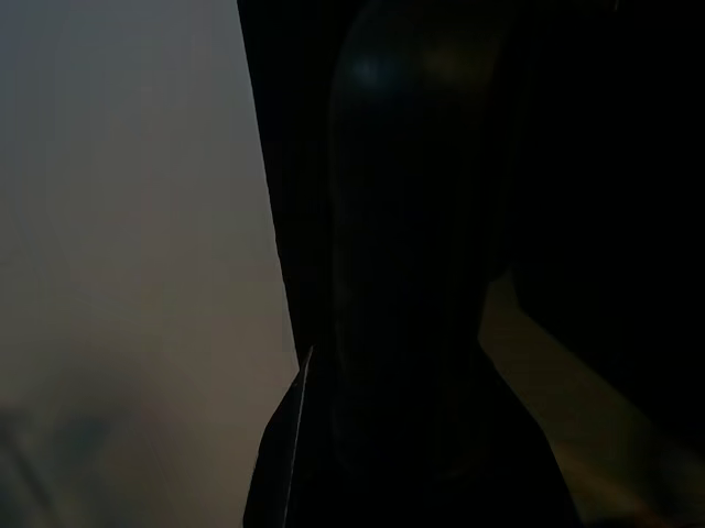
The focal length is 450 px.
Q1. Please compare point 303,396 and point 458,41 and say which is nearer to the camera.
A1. Point 458,41.

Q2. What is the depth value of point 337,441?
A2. Approx. 6.6 cm.

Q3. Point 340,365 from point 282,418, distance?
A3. Approx. 1.8 cm.

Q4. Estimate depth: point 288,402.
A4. Approx. 8.0 cm.

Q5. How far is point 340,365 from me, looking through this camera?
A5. Approx. 6.7 cm.

